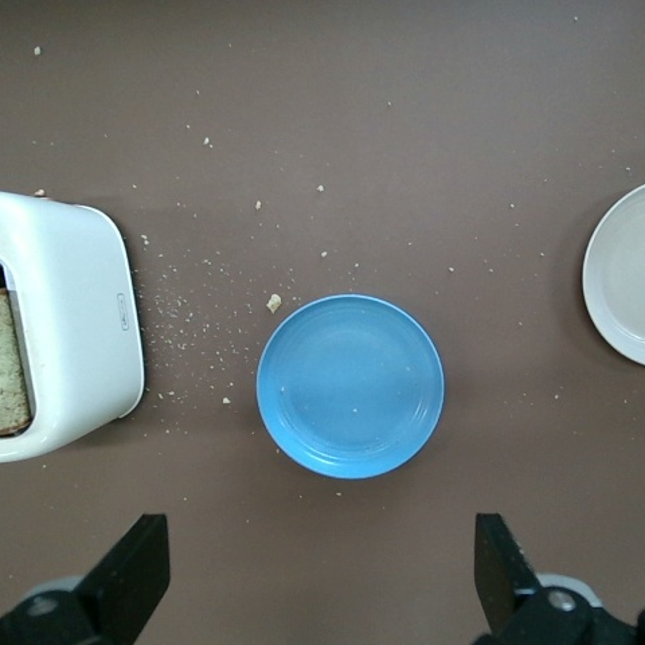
To be horizontally centred in the photo, the white toaster at pixel (58, 255) would need to move right.
To place the white toaster at pixel (58, 255) at the blue plate at pixel (350, 376), the robot would have to move it horizontally to the right in the image.
The vertical direction in the picture that takes the white toaster at pixel (58, 255) to the blue plate at pixel (350, 376) is down.
